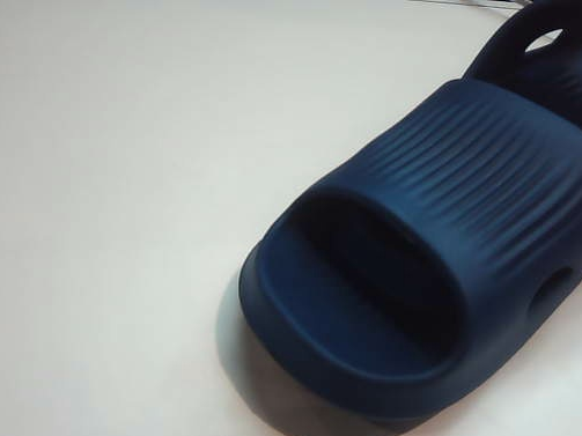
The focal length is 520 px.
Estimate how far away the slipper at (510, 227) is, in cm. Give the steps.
True size ≈ 10.0 cm
Edge pixels: (413, 111), (566, 294)
Size in pixels = sqrt((566 - 413)^2 + (294 - 111)^2) = 239 px
Depth = focal length * true size / size in pixels = 520 * 10.0 / 239 = 21.8 cm
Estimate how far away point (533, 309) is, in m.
0.203
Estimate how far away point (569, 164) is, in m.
0.200
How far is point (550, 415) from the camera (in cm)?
21.0
